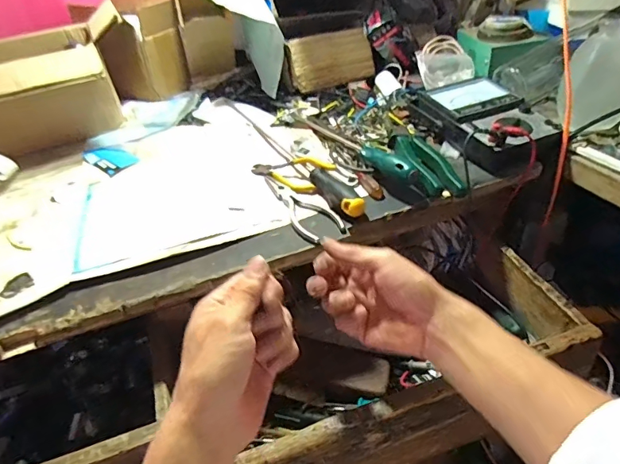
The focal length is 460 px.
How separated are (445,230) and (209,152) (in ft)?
1.19

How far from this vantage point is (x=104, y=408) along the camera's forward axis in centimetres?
51.8

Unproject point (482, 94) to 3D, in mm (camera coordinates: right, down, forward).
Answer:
(239, -190, 631)

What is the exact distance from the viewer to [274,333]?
35.0 cm

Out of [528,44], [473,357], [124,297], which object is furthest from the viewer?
[528,44]

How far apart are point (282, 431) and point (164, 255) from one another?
0.781ft

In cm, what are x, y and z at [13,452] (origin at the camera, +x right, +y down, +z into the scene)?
(-31.0, 23.1, 47.8)

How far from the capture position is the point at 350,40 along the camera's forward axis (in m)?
0.75

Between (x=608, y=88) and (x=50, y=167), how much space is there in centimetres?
77.6

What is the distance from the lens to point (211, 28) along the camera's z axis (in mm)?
758

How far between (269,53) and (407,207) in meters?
0.40

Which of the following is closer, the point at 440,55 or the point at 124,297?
the point at 124,297

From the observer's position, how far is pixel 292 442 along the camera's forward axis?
410 millimetres

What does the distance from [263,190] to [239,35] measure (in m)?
0.44

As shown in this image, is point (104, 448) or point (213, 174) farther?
point (213, 174)

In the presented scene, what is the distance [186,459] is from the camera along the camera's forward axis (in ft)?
0.92

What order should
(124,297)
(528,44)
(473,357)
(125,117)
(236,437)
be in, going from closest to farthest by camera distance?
1. (236,437)
2. (473,357)
3. (124,297)
4. (528,44)
5. (125,117)

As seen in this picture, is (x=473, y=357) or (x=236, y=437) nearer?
(x=236, y=437)

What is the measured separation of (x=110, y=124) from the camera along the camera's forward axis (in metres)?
0.76

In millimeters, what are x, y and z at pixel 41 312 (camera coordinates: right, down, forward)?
(-271, 82, 462)

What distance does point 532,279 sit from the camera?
53.5cm

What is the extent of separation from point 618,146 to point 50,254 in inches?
27.18

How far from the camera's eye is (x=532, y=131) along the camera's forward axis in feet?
1.87
